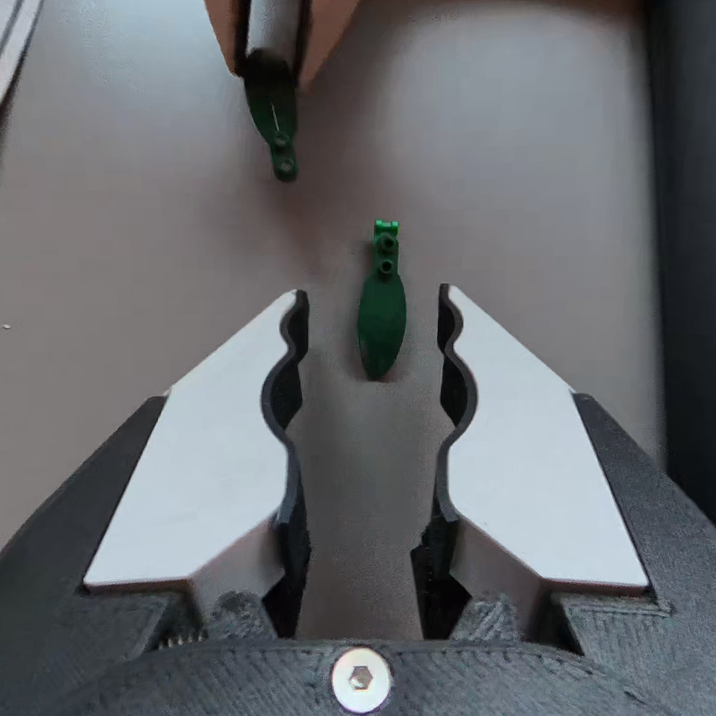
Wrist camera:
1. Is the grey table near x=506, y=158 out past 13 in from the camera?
nope
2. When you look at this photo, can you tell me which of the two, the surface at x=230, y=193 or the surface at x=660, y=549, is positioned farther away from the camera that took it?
the surface at x=230, y=193
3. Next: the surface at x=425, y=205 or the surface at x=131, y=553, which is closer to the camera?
the surface at x=131, y=553
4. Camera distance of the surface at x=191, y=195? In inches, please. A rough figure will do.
7 in
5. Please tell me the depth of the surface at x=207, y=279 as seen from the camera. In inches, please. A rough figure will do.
6 in
